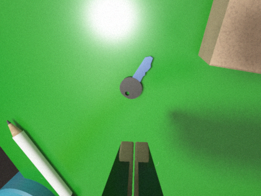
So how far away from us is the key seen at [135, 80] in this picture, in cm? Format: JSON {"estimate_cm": 14.9}
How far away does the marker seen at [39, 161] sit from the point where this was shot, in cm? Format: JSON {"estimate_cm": 19.8}
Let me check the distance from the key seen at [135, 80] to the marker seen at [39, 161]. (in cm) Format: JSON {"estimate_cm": 14.6}
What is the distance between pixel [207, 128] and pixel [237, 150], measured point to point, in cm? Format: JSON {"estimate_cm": 3.4}
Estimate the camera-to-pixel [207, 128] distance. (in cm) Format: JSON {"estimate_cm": 15.5}
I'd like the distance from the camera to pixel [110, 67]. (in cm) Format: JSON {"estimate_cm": 15.3}
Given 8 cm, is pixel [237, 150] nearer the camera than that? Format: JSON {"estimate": false}
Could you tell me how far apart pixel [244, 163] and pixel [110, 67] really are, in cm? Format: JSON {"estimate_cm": 14.8}
